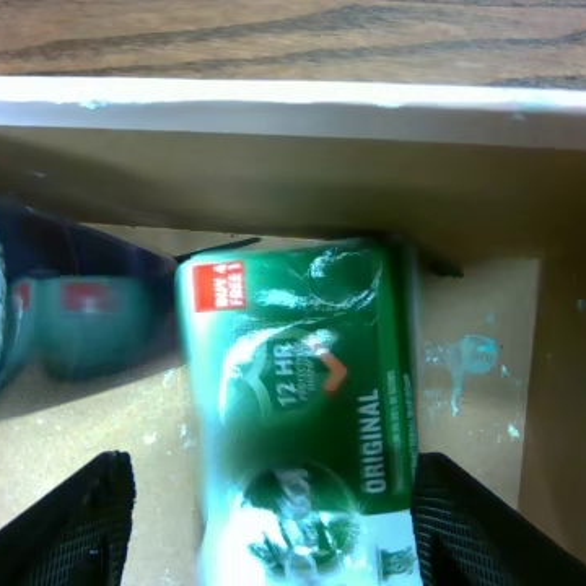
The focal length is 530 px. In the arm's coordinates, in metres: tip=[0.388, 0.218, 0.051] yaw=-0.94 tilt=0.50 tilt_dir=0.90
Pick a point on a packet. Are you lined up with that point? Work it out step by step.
Packet: at (295, 316)
Where the gripper would land: (282, 444)
Gap right in the image ≈ 0.003 m
Gap up in the image ≈ 0.030 m
Image right, in the arm's axes = (cos(yaw), sin(yaw)) = (cos(-0.94), sin(-0.94)) = (0.590, -0.808)
Image up, in the arm's axes = (-sin(yaw), cos(yaw)) = (0.808, 0.590)
Move = gap right × image right + gap up × image up = 0.003 × (0.590, -0.808) + 0.030 × (0.808, 0.590) = (0.026, 0.015) m
New position = tip + move = (0.388, 0.218) + (0.026, 0.015) = (0.414, 0.233) m
Distance to move = √(0.026² + 0.015²) = 0.030 m
Lined up (within 0.02 m)? 0.030 ≥ 0.02, so no
